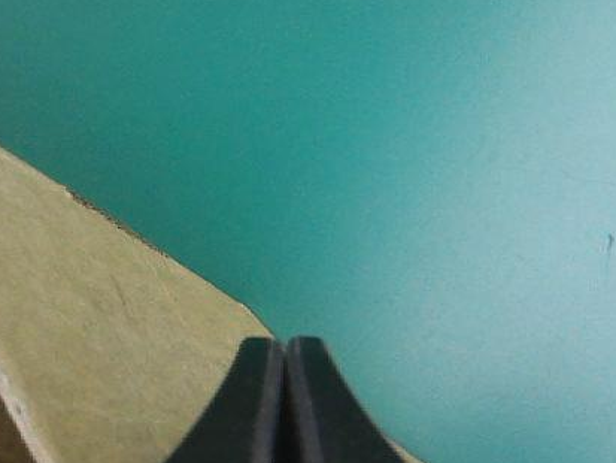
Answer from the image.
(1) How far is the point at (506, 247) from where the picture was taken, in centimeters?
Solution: 27.1 centimeters.
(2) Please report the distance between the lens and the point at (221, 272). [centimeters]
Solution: 30.0 centimeters.
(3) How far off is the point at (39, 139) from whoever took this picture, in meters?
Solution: 0.343 meters.
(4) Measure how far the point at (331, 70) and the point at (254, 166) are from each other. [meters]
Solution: 0.052 meters.
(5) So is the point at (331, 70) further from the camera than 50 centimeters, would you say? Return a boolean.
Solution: False
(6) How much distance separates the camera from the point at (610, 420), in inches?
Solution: 9.8 inches.
